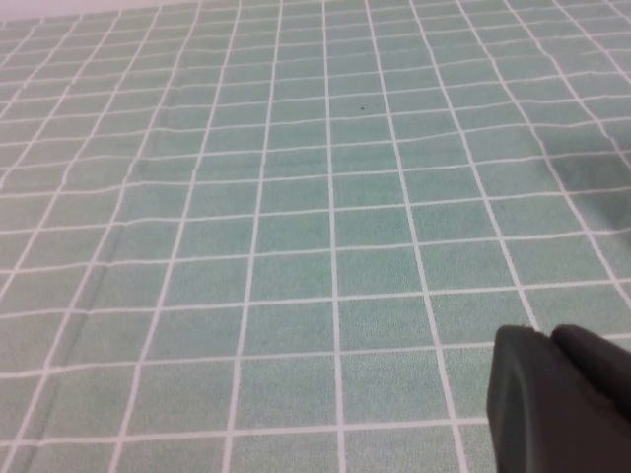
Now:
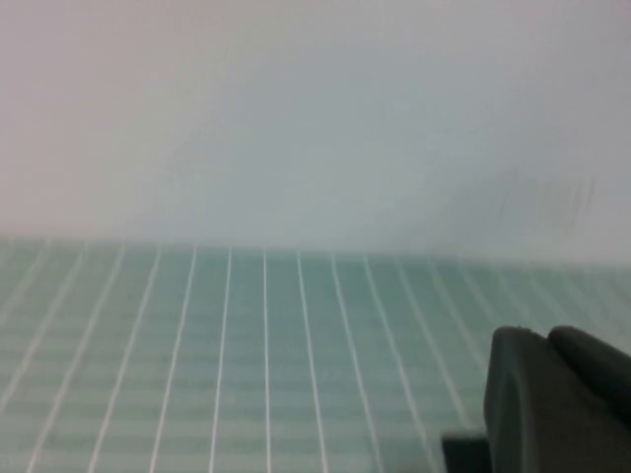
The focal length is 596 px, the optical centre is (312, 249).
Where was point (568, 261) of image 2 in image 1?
out of view
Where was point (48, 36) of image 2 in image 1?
out of view
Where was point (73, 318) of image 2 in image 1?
[153, 65]
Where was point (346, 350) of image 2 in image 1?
[483, 56]
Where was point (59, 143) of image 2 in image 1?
out of view
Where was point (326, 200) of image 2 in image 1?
out of view
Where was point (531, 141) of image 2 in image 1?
out of view
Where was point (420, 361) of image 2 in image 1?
[585, 55]
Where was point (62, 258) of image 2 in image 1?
[135, 21]
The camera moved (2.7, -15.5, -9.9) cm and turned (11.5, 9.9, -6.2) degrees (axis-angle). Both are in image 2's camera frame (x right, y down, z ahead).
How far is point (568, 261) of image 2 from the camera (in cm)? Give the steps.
Same point in image 1: out of view, so can't triangulate
Estimated depth ≈ 88.7 cm
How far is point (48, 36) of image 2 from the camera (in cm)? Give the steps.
Same point in image 1: out of view, so can't triangulate
Estimated depth ≈ 67.1 cm
